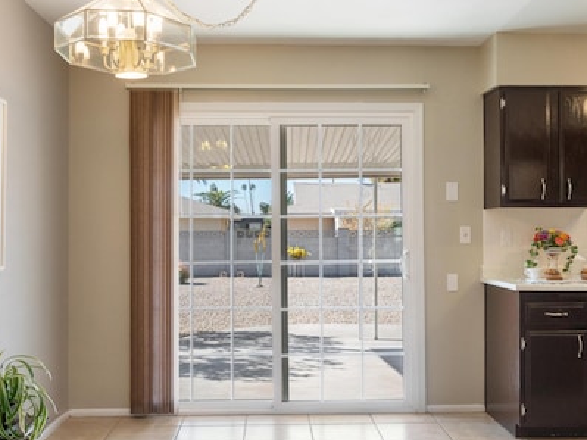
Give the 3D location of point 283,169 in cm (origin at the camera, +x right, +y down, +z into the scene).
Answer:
(-7, -35, 486)

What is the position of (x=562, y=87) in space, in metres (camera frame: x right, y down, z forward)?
(1.78, -0.87, 4.59)

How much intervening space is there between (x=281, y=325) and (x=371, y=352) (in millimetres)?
666

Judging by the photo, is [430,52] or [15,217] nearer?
[15,217]

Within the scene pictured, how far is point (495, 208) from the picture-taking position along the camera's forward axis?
4.72 metres

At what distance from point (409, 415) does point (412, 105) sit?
7.09 ft

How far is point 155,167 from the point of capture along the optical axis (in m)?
4.70

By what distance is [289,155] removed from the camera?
4.87 meters

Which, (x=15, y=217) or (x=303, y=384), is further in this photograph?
(x=303, y=384)

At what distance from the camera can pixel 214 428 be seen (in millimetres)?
4400

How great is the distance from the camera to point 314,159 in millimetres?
4876

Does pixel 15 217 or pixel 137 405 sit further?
pixel 137 405

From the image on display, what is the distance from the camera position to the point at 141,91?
15.5ft

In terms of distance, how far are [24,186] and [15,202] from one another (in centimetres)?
16

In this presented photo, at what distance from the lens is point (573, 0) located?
13.1 ft

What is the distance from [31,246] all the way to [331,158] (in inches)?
81.6

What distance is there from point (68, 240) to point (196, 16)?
1.75 meters

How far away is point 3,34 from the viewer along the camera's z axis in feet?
12.0

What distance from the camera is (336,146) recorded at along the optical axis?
193 inches

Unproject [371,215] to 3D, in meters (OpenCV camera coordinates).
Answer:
(0.55, -0.03, 4.90)

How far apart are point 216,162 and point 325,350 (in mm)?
1529
